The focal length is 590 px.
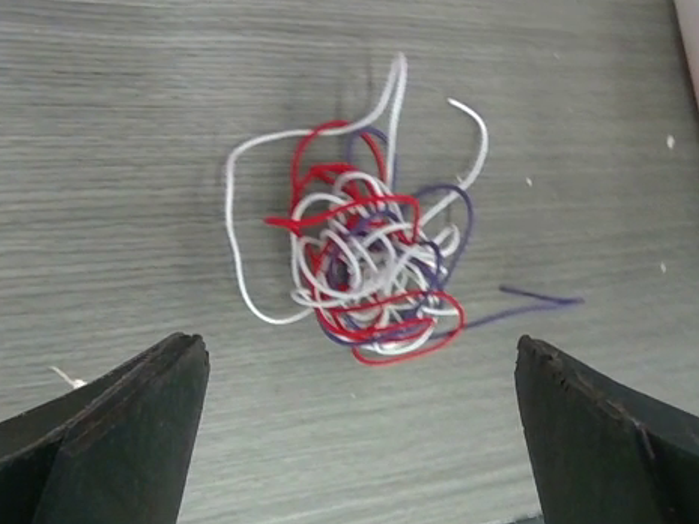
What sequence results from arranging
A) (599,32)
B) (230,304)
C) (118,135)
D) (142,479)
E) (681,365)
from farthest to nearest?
(681,365)
(599,32)
(230,304)
(118,135)
(142,479)

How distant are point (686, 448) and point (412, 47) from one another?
0.616 feet

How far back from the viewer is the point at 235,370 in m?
0.232

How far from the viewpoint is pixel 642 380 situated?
0.299 meters

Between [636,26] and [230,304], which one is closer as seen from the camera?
[230,304]

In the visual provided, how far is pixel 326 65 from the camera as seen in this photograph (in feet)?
0.721

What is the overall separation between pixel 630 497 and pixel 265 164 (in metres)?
0.169

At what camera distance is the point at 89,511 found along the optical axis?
3.50 inches

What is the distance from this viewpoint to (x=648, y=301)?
0.290 metres

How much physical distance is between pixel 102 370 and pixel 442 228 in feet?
0.469

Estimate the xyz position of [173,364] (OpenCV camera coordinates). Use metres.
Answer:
(-0.038, 0.022, 0.128)

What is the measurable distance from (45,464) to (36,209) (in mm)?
145

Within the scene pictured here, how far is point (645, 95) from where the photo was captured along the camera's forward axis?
265 mm

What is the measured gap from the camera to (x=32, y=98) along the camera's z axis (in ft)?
0.635

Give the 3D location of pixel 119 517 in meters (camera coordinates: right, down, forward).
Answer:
(-0.039, 0.043, 0.100)

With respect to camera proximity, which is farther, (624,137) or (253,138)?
(624,137)

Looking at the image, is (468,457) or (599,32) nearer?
(599,32)

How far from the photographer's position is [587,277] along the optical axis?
0.903 ft

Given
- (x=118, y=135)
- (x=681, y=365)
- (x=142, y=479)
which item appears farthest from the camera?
(x=681, y=365)

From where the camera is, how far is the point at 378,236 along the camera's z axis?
0.214m

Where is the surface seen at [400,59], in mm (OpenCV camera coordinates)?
(20, -78, 228)

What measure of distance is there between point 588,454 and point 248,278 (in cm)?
15.2

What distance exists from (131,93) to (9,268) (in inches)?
2.81
